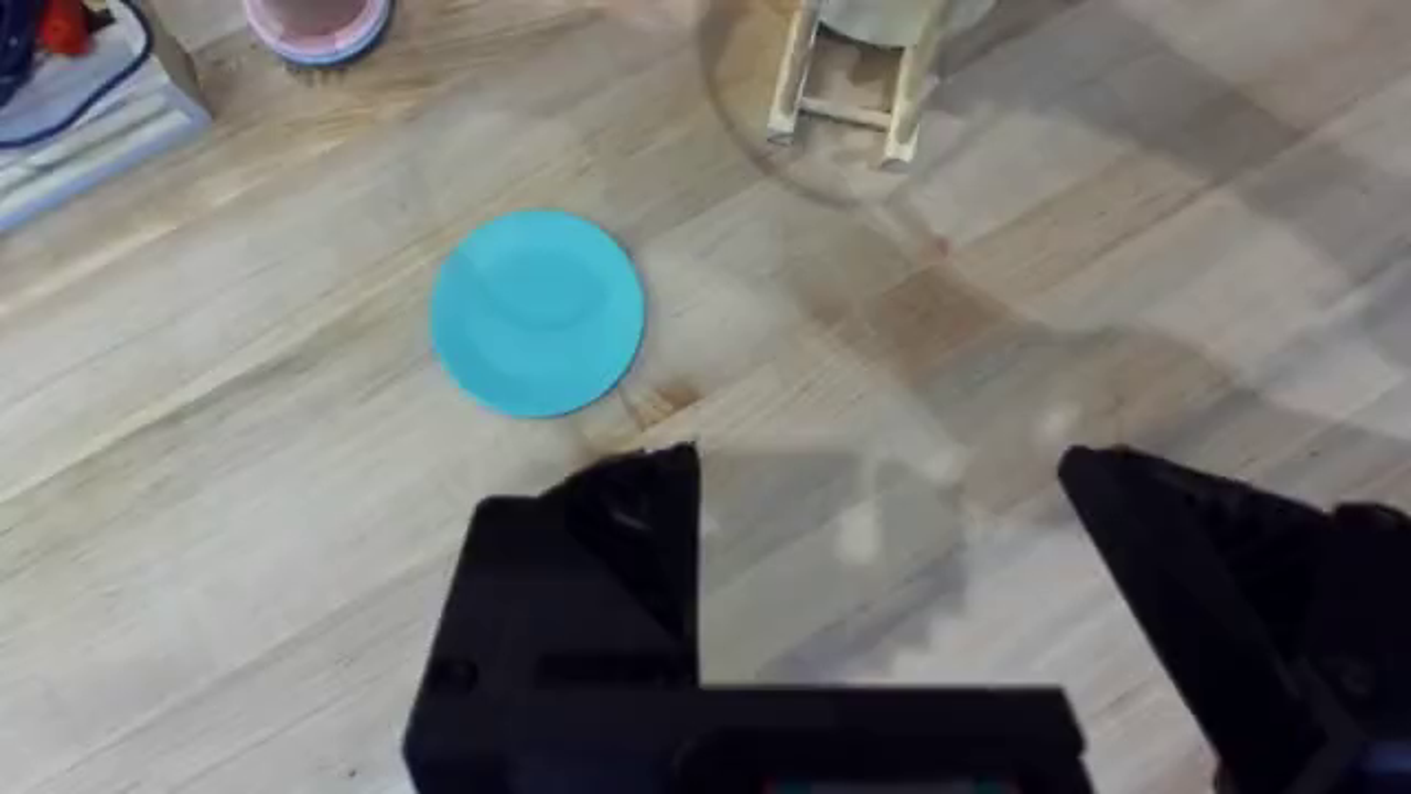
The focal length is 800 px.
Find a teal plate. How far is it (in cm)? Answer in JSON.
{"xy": [539, 314], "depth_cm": 43.7}
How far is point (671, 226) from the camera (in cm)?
45.1
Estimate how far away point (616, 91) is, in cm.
46.2
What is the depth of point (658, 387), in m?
0.438
